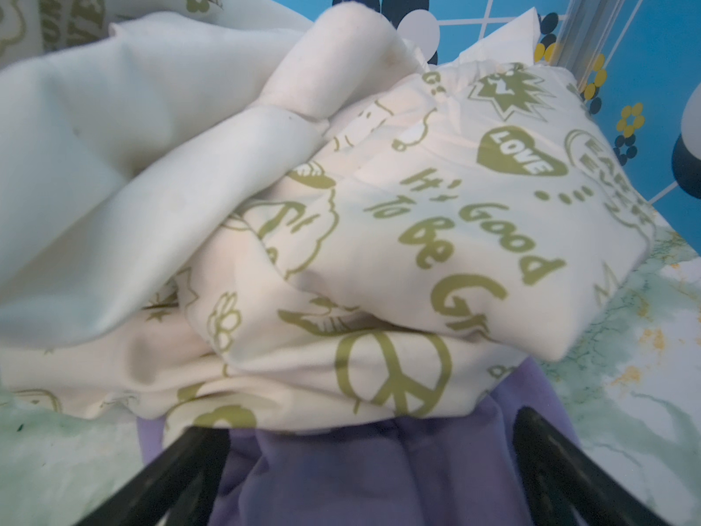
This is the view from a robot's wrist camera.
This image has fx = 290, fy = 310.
Input: Point to the cream cloth, then give the depth in cm.
Output: (x=449, y=236), 6.3cm
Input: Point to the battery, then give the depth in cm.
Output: no battery in this image
Input: How far from the camera would you say the surface at (x=692, y=415) is (cm)?
Output: 14.5cm
Input: Quick one: the surface at (x=685, y=84) nearer the lens than the surface at (x=673, y=488)?
Output: no
